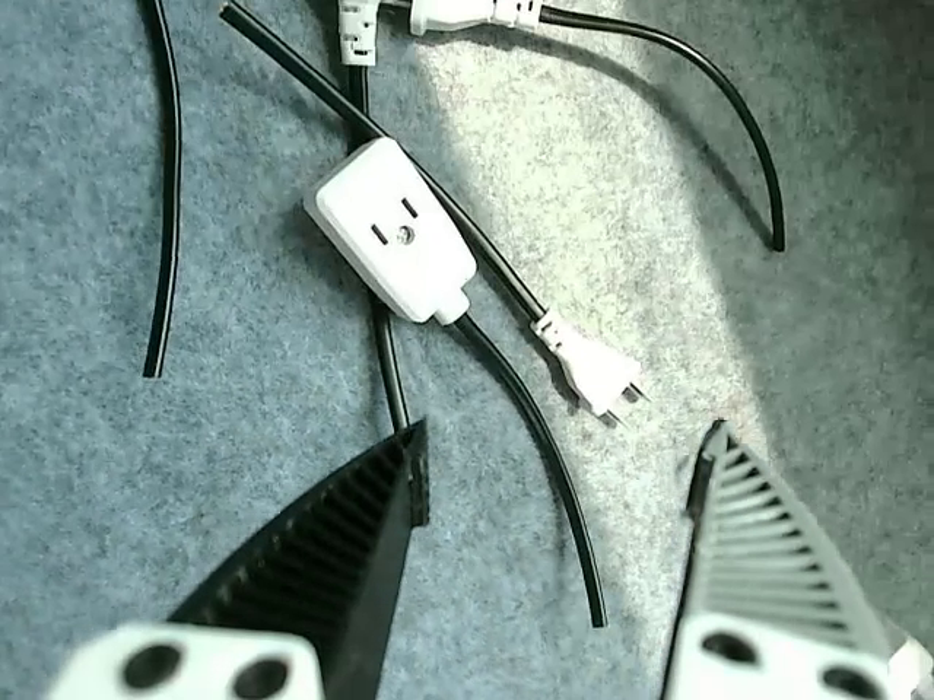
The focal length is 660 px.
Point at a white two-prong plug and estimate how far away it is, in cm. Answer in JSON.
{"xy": [599, 376], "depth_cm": 22.5}
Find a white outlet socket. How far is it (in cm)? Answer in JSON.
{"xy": [393, 231], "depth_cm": 18.8}
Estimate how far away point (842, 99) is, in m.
0.239
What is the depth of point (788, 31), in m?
0.229
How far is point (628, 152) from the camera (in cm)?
22.3
